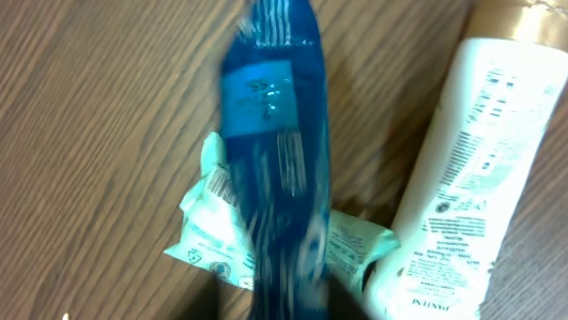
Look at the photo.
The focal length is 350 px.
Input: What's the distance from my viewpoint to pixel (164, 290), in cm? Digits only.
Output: 25.0
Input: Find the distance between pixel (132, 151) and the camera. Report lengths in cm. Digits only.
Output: 23.5
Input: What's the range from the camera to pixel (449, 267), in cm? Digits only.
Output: 17.6
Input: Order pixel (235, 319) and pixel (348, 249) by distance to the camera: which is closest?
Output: pixel (348, 249)
